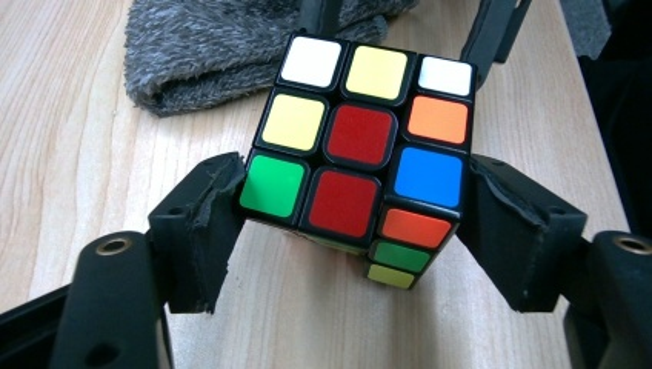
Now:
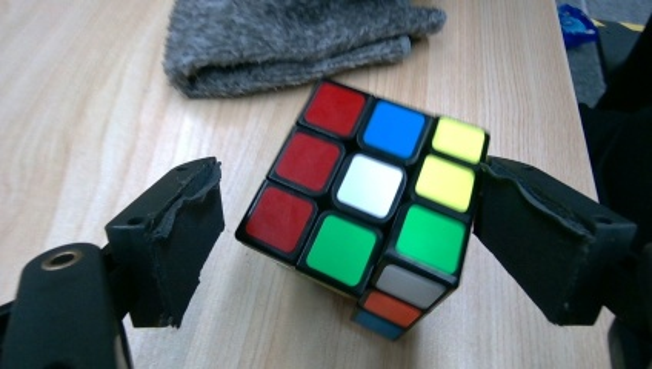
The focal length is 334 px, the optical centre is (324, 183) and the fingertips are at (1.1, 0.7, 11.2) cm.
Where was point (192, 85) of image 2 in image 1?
[160, 103]
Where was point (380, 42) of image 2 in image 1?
[353, 26]
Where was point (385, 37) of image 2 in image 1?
[357, 20]
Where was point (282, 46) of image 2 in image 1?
[245, 49]
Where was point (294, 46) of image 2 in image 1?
[259, 47]
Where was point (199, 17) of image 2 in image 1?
[152, 29]
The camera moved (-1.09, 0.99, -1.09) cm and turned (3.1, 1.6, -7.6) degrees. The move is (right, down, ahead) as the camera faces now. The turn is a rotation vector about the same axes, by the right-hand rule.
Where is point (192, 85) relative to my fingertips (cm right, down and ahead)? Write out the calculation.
Same point in image 1: (160, 103)
Lens distortion: small
Corrected for the turn = (160, 103) rotated by (-3.1, -1.6, 7.6) degrees = (161, 99)
Disparity in x = 161 - 192 = -31 px
Pixels from centre = 161 - 324 = -163 px
Depth = (focal length · move right - pixels from centre · move ahead) / disparity = (334 · (-1.09) - (-163) · (-1.09)) / (-31) = (-364.06 - 177.67) / (-31) = -541.73 / (-31) = 17.5 cm
Right of the camera = (x - centre x) · depth / focal length = (192 - 324) · 17.5 / 334 = -6.9 cm
Down from the camera = (y - centre y) · depth / focal length = (85 - 183) · 17.5 / 334 = -5.1 cm
Offset = (right, down, depth) - fingertips = (-6.9, -5.1, 17.5) - (1.1, 0.7, 11.2) = (-8.0, -5.8, 6.3) cm
Between the fingers? no
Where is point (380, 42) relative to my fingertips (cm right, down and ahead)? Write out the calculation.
Same point in image 1: (353, 26)
Lens distortion: small
Corrected for the turn = (353, 26) rotated by (-3.1, -1.6, 7.6) degrees = (362, 52)
Disparity in x = 362 - 380 = -18 px
Pixels from centre = 362 - 324 = 38 px
Depth = (focal length · move right - pixels from centre · move ahead) / disparity = (334 · (-1.09) - 38 · (-1.09)) / (-18) = (-364.06 - (-41.42)) / (-18) = -322.64 / (-18) = 17.9 cm
Right of the camera = (x - centre x) · depth / focal length = (380 - 324) · 17.9 / 334 = 3.0 cm
Down from the camera = (y - centre y) · depth / focal length = (42 - 183) · 17.9 / 334 = -7.6 cm
Offset = (right, down, depth) - fingertips = (3.0, -7.6, 17.9) - (1.1, 0.7, 11.2) = (1.9, -8.3, 6.7) cm
Between the fingers? no
